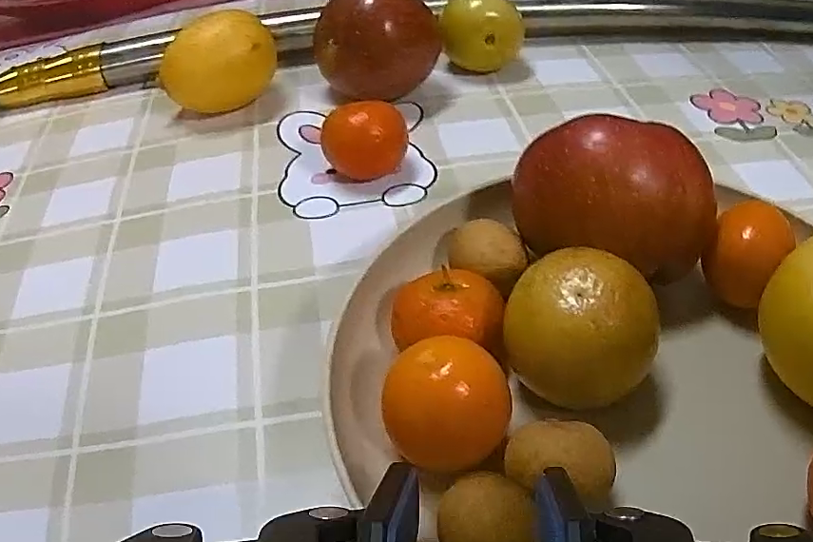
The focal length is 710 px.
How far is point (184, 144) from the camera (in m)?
0.334
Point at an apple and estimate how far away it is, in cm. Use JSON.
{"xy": [615, 199], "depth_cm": 21.3}
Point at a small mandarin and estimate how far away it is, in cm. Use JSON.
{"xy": [365, 139], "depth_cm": 29.2}
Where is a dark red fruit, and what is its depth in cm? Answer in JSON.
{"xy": [377, 42], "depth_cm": 32.6}
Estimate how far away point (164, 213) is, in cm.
29.3
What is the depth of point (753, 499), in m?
0.190
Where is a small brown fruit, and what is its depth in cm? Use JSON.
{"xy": [487, 524], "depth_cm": 15.6}
